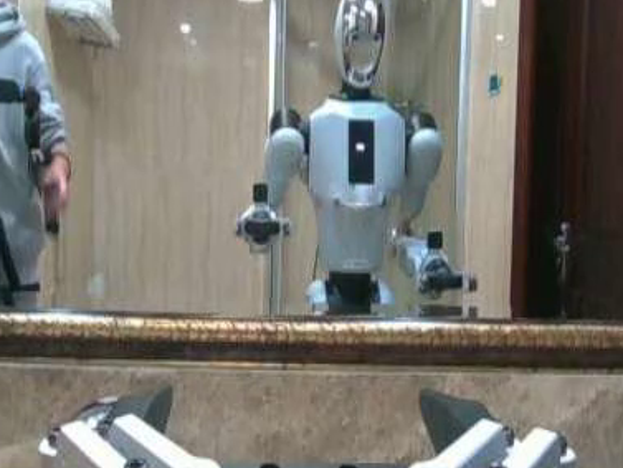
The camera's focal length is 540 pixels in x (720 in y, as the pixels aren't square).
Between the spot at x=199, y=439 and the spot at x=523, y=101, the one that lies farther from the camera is the spot at x=523, y=101.
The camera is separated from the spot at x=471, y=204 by 1.75 meters.
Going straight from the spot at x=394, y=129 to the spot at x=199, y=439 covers 0.76 meters.
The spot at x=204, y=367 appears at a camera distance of 0.69 meters.
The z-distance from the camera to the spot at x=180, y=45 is 2.69 meters.
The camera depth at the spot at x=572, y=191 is 1.76 meters.
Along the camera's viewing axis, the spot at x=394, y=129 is 1.27 meters out.
